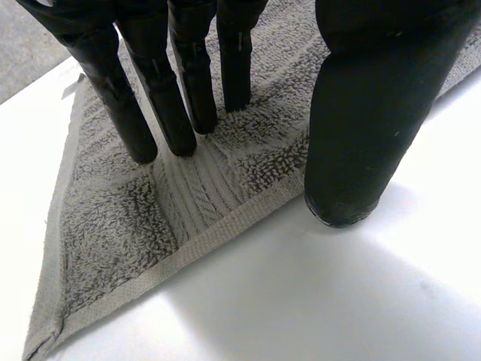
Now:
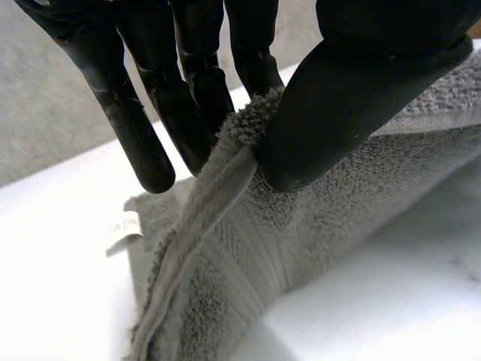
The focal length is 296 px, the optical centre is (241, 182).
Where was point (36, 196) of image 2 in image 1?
[8, 120]
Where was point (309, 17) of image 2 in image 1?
out of view
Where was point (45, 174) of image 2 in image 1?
[13, 101]
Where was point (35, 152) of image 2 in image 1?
out of view
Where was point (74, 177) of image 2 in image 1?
[45, 92]
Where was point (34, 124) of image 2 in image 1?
out of view
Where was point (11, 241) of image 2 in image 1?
out of view
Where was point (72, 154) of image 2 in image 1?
[38, 74]
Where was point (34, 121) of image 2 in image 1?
out of view
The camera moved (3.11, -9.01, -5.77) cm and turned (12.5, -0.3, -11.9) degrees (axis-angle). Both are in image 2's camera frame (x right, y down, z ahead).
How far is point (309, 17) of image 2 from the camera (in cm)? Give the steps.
Same point in image 1: out of view, so can't triangulate
Depth ≈ 89.1 cm
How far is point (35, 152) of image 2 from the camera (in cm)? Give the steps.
Same point in image 1: out of view, so can't triangulate
Depth ≈ 60.6 cm
